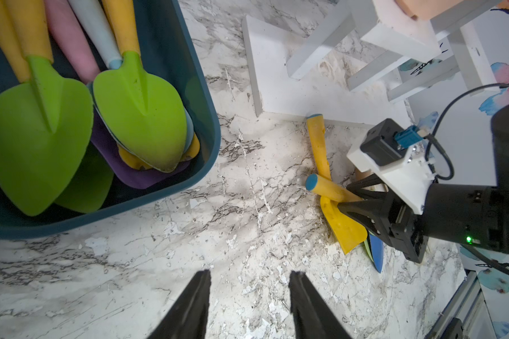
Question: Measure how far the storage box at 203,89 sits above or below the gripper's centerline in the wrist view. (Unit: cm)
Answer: Up by 7.4 cm

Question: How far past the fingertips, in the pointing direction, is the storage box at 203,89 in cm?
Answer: 12.0 cm

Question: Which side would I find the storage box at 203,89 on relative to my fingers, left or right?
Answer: Left

